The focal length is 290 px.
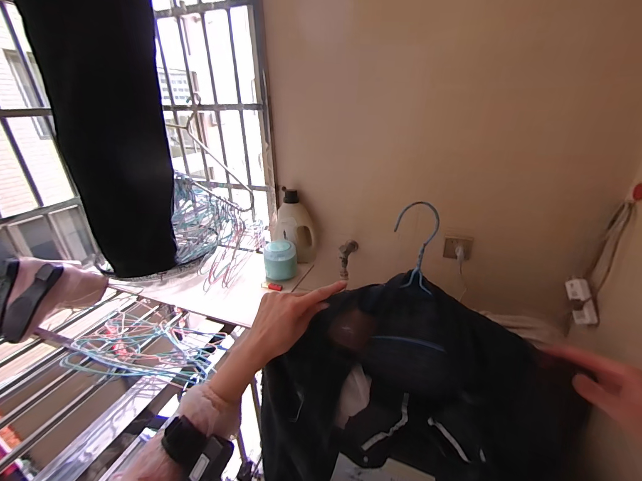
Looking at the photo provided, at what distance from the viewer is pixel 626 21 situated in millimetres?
841

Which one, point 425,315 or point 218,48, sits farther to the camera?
point 218,48

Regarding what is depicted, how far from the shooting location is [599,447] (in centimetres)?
63.9

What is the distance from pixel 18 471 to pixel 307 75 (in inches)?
51.60

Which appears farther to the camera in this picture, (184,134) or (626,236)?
(184,134)

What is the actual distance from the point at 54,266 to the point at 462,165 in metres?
1.489

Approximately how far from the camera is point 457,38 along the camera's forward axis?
108.2cm

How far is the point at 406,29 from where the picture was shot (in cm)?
109.4

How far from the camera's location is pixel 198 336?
85.2 centimetres

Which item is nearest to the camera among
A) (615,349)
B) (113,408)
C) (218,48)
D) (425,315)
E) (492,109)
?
(425,315)

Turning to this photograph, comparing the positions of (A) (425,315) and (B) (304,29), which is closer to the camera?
(A) (425,315)

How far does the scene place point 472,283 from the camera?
1186 mm

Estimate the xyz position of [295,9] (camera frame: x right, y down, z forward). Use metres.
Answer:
(-0.088, -0.794, 0.999)

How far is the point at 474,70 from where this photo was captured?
3.639ft

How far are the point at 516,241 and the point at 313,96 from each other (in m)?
0.960

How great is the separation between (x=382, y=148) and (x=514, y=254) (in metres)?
0.669

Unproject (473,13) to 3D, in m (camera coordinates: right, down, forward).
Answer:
(0.547, -0.814, 1.042)

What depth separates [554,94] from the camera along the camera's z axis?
3.311 feet

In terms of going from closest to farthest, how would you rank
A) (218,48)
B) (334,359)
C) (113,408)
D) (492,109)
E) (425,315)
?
1. (425,315)
2. (334,359)
3. (113,408)
4. (218,48)
5. (492,109)

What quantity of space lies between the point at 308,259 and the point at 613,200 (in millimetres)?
1019

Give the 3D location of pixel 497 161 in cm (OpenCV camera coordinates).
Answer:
(69.5, -31.0, 114.3)

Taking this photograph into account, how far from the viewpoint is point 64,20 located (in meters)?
0.568

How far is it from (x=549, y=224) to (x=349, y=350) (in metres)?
1.001
